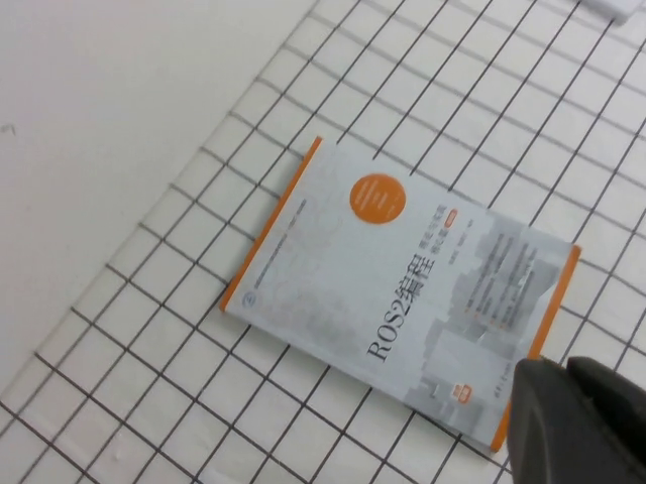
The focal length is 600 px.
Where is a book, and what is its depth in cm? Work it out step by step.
Location: (420, 291)
Edges: (273, 214), (539, 350)
Size in pixels = √((539 − 273)² + (350 − 214)²) = 299 px
Real size ≈ 26.2 cm
Distance = focal length × real size / size in pixels = 600 × 26.2 / 299 = 52.6 cm
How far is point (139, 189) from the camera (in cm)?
56.0
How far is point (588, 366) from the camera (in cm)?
9.8
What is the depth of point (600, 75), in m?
0.62
